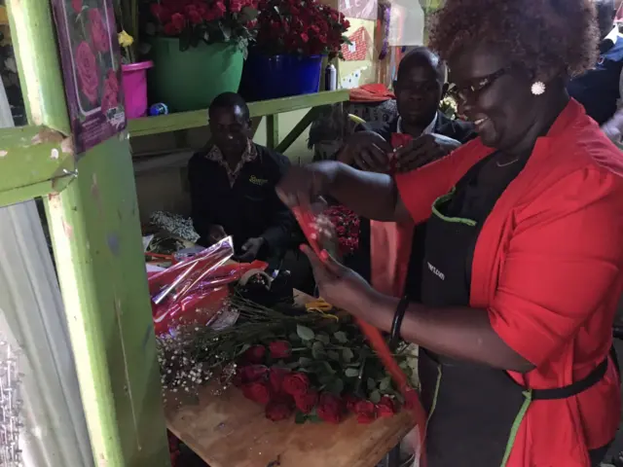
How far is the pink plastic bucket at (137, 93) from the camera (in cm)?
144.2
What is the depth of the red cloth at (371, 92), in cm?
293.4
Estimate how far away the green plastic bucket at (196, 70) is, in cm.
158.1
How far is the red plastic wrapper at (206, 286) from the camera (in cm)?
137.2
